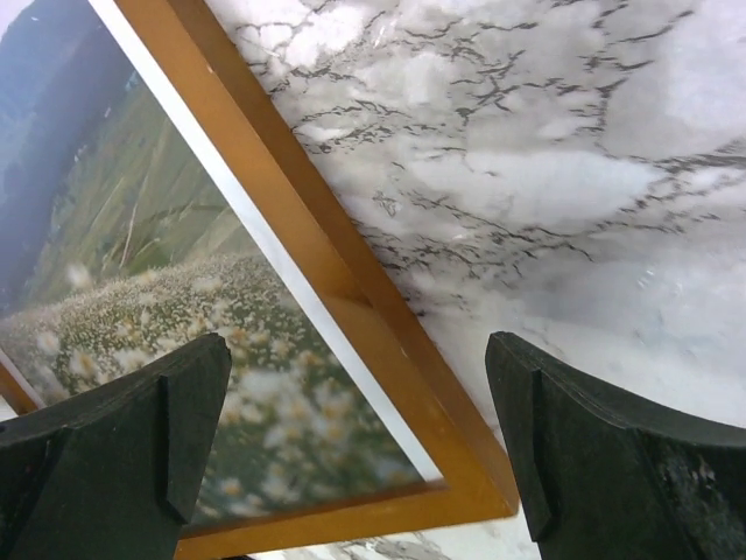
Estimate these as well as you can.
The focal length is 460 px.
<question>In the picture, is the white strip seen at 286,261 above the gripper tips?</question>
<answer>Yes.</answer>
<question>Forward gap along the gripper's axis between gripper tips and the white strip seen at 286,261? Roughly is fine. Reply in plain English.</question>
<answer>About 2 inches along the axis.</answer>
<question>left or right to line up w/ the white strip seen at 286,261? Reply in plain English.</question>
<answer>For the white strip seen at 286,261, it's left.</answer>
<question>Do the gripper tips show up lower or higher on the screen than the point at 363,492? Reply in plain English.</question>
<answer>The gripper tips are higher in the photo.</answer>
